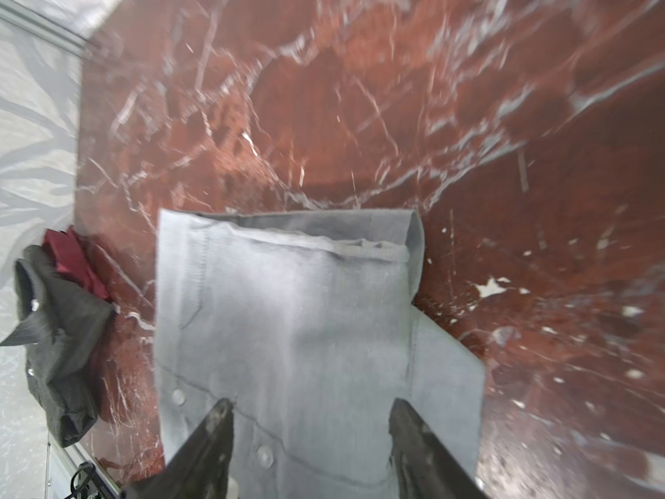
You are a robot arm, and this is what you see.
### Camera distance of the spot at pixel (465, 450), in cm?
about 15.3 cm

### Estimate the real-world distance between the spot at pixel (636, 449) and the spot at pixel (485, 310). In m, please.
about 0.072 m

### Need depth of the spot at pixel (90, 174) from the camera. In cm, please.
about 47.4 cm

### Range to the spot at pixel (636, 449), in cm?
about 12.9 cm

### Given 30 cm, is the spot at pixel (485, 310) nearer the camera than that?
yes

